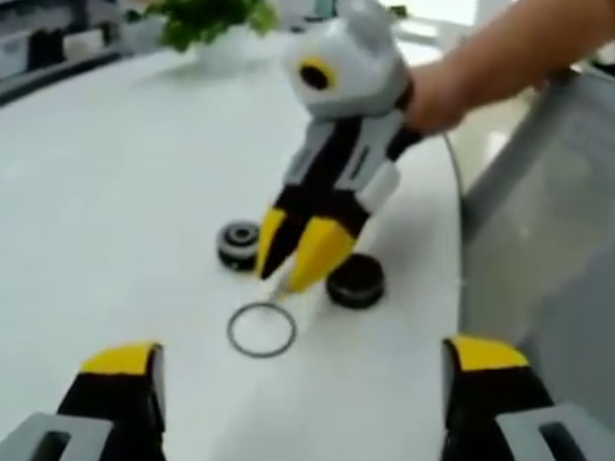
which one is more distant the spot at pixel [499, 51] or the spot at pixel [187, 165]
=> spot at pixel [187, 165]
How far from the camera would you say the spot at pixel [416, 173] is, in cm?
=> 38.7
I need to know: is the spot at pixel [236, 213] over 10 cm from the camera?
=> yes
What's the distance between the spot at pixel [499, 51] and the spot at pixel [79, 339], in cm?
=> 39.9
What's nearer the camera in this picture, the spot at pixel [79, 339] or the spot at pixel [436, 153]?
=> spot at pixel [79, 339]
